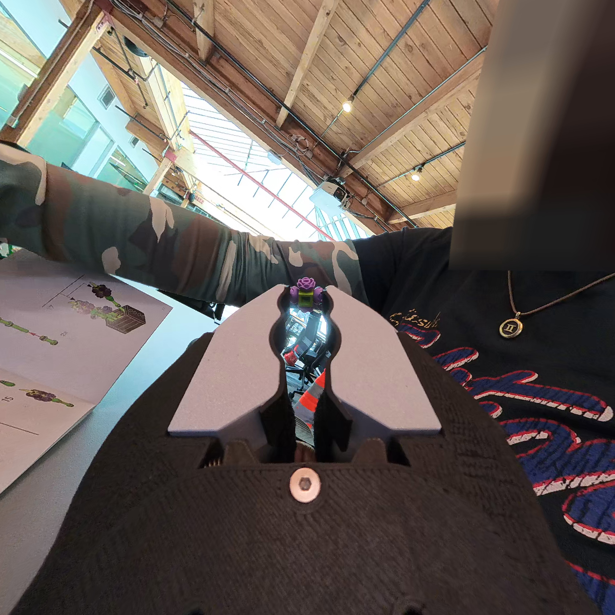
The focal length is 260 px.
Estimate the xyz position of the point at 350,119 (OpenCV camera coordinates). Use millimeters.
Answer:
(579, -2522, 3469)

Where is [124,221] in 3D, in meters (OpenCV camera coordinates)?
(-0.156, -0.074, 0.221)

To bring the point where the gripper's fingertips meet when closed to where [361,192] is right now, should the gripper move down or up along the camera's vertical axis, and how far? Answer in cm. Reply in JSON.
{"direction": "up", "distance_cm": 201.9}

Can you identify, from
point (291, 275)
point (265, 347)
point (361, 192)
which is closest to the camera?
point (265, 347)

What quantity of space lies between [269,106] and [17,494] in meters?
4.995

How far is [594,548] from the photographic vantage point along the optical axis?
0.132m

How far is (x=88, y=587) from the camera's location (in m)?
0.038

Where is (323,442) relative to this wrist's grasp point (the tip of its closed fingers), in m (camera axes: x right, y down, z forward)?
(0.010, 0.092, 0.013)

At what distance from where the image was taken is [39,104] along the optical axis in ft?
10.434

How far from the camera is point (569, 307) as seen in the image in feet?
0.673

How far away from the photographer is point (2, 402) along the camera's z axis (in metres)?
0.150

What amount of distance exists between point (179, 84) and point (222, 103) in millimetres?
1619

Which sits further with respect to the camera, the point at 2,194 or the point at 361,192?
the point at 361,192

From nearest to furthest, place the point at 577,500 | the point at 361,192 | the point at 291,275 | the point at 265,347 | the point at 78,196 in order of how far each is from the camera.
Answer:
1. the point at 265,347
2. the point at 577,500
3. the point at 78,196
4. the point at 291,275
5. the point at 361,192

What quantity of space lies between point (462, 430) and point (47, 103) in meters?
5.286

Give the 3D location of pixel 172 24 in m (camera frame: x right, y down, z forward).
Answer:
(-1.788, -3.743, 3.409)

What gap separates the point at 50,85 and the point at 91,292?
16.418 ft

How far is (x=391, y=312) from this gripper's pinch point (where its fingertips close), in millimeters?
223

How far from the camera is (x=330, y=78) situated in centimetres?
307.0

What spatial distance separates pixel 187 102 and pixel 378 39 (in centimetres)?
398.0

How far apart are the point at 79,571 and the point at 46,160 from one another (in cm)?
631.1

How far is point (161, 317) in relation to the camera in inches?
9.61

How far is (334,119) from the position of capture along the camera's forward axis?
360.8 centimetres

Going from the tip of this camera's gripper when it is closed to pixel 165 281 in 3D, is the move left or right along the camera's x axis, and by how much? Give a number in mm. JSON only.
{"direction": "left", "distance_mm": 144}

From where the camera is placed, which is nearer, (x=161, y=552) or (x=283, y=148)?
(x=161, y=552)

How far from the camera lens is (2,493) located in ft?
0.377

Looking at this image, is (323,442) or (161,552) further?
(323,442)
